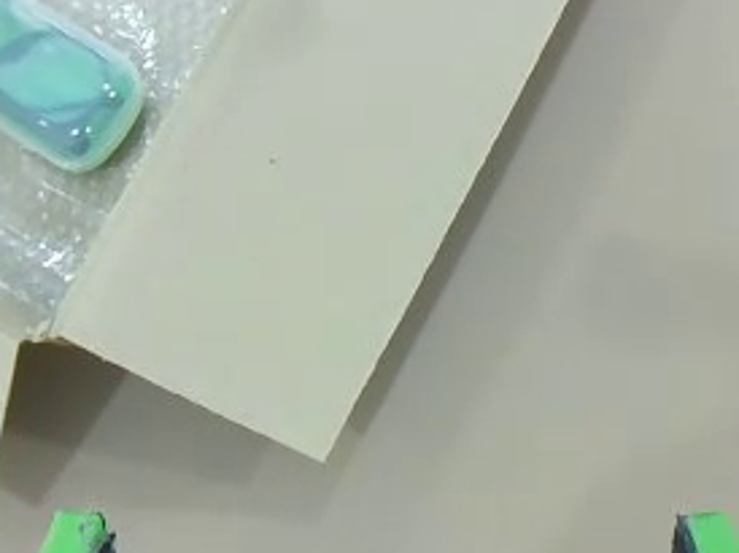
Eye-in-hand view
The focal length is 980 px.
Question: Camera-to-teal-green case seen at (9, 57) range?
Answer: 447 mm

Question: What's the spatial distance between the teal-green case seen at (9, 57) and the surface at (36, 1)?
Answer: 41 mm

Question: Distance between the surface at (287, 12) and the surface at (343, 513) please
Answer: 231 mm

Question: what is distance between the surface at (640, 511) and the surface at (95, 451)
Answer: 267 mm

